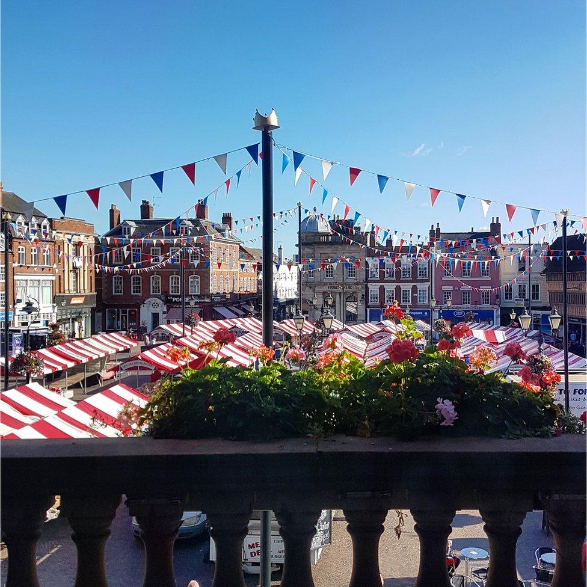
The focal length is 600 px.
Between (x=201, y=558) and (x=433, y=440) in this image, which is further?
(x=201, y=558)

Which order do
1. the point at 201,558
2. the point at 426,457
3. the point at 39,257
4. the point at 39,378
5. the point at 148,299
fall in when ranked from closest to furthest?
the point at 426,457 < the point at 201,558 < the point at 39,378 < the point at 39,257 < the point at 148,299

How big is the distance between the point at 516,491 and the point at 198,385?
1.34m

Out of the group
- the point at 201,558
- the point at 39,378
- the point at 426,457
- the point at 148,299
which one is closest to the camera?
the point at 426,457

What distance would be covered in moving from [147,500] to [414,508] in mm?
1014

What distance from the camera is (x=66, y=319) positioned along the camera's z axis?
48.7 metres

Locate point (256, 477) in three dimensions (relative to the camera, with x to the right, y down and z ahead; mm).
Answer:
(-138, 685, 2254)

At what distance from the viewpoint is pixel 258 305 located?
59.4 meters

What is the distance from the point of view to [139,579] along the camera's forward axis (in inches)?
281

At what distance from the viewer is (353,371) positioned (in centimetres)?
294

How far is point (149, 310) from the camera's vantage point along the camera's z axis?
54969 mm

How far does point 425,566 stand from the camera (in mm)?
2377

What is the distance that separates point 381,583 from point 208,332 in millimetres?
26532

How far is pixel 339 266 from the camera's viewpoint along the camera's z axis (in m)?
58.7

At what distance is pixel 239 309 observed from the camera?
54938 mm

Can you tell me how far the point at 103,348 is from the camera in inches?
987

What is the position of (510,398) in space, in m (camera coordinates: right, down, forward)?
(0.90, 0.44, 2.52)

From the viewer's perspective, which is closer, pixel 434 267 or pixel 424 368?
pixel 424 368

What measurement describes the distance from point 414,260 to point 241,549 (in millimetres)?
45764

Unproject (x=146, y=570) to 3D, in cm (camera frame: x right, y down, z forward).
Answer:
(-58, 109, 237)

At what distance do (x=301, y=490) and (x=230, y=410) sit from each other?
0.45 m

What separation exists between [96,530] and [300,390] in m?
0.97

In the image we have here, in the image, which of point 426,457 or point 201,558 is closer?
point 426,457
